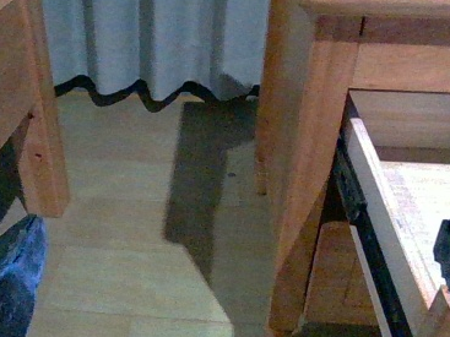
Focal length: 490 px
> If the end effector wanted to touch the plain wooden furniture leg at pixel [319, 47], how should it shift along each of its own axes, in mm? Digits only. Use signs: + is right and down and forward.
(88, 62, 282)
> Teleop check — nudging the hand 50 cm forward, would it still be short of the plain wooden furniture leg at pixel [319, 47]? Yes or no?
no
